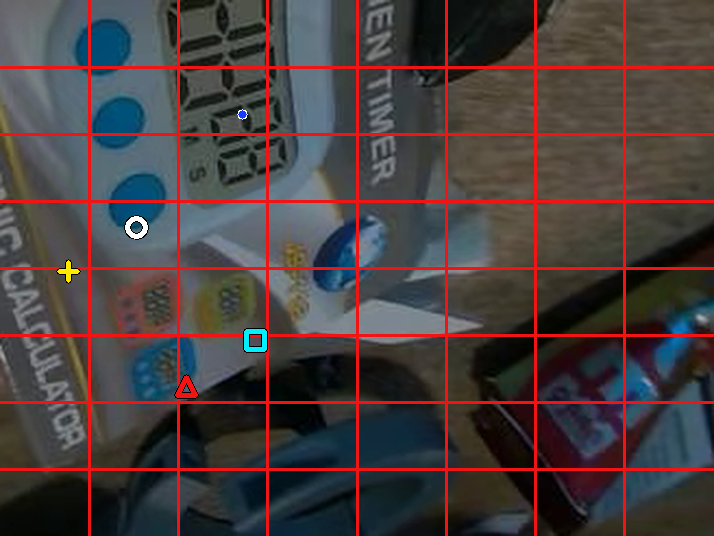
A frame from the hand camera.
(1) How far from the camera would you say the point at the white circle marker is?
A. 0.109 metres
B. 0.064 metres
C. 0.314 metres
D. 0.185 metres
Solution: A
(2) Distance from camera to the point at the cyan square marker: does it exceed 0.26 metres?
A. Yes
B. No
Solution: B
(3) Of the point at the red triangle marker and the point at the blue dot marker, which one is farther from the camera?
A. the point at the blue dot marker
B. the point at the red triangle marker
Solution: B
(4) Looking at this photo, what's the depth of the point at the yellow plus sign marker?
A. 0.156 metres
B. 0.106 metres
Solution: B
